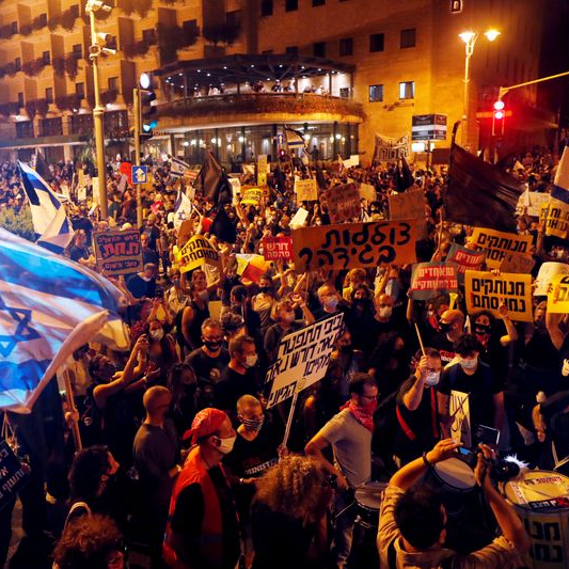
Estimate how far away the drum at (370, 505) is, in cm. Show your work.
Edges: (375, 481), (364, 528)
Physical size ≈ 33.3 cm
Size in the image = √((375 - 364)² + (528 - 481)²) = 48 px
Focal length ≈ 630 px
Depth = focal length · physical size / size in the image = 630 · 33.3 / 48 = 437.1 cm
